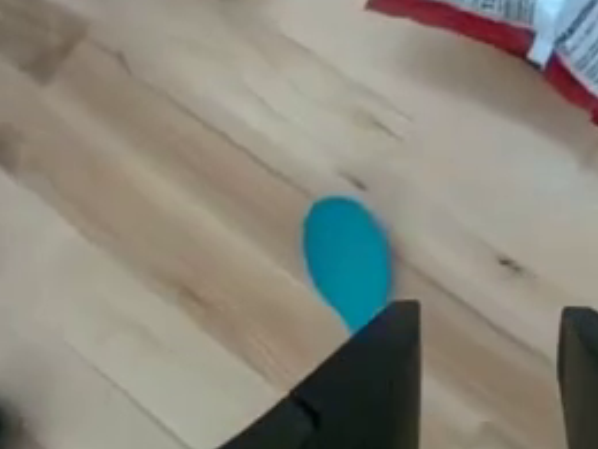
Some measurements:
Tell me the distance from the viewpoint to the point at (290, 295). It's about 33.7 cm away.
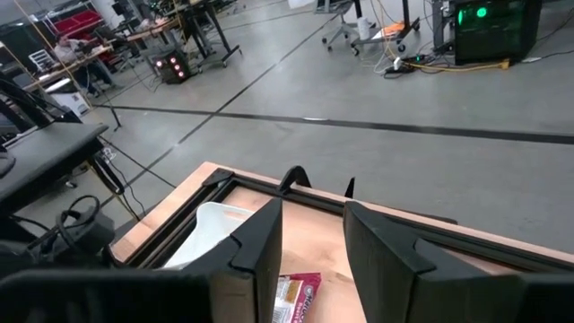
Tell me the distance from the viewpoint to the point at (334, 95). It's about 281.4 cm away.
